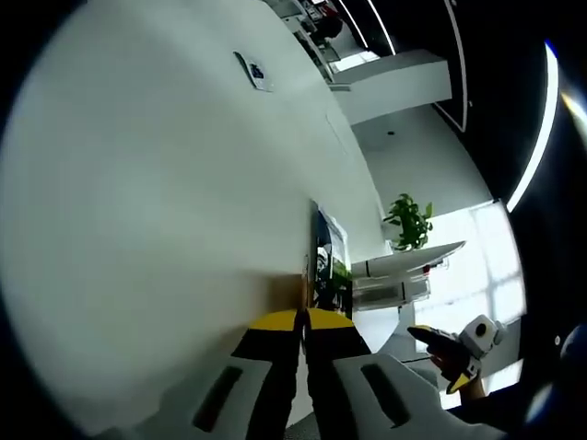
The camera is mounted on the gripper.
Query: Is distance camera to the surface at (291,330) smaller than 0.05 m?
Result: no
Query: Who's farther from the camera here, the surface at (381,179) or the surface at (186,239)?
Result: the surface at (381,179)
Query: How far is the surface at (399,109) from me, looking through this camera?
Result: 2.43 m
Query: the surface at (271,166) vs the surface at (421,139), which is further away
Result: the surface at (421,139)
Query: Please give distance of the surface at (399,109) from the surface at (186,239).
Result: 3.43 m
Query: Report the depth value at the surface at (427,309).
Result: 1.82 m
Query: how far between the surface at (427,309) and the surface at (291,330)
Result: 2.63 m
